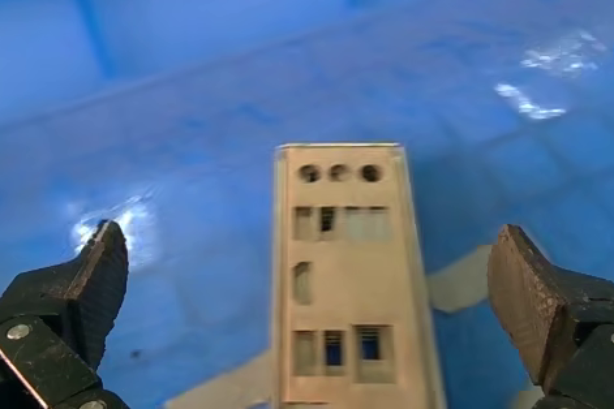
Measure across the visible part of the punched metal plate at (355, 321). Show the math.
Physical span: about 5.4 cm
Edge pixels: (271, 310), (429, 310)
Span in pixels = 429 - 271 = 158 px
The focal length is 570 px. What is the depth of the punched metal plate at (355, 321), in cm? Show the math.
Depth = focal length * physical span / span in pixels = 570 * 5.4 / 158 = 19.5 cm
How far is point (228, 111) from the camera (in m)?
0.282
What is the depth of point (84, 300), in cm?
12.3
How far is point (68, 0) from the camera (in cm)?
25.2
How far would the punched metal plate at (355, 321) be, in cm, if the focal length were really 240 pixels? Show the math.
Depth = focal length * physical span / span in pixels = 240 * 5.4 / 158 = 8.2 cm
